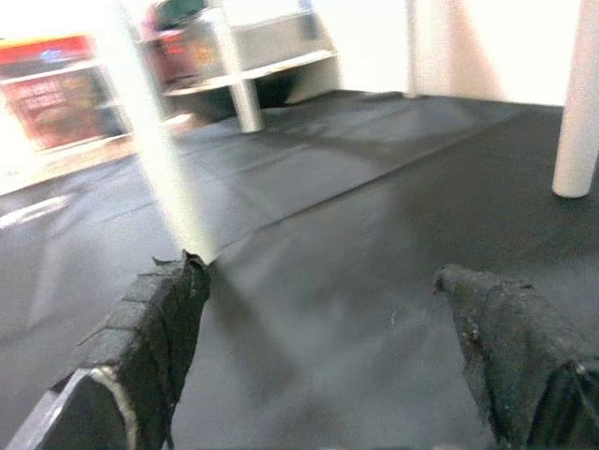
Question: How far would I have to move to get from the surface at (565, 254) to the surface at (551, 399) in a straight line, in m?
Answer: Approx. 0.24 m.

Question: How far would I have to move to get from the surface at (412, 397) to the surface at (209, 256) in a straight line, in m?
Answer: Approx. 0.21 m.

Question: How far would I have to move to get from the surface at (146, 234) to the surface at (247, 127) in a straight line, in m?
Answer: Approx. 0.38 m.

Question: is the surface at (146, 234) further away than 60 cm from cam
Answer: No.

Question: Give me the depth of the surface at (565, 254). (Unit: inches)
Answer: Approx. 10 in.

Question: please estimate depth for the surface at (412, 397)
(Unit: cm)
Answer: Approx. 20 cm.

